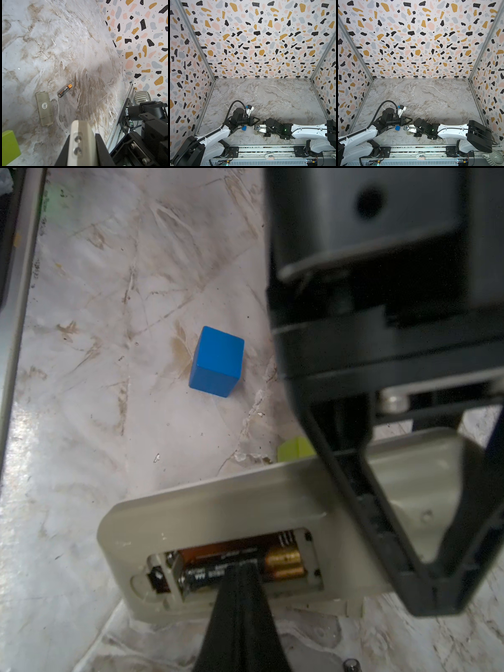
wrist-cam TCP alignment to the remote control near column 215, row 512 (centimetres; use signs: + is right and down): -1, -2
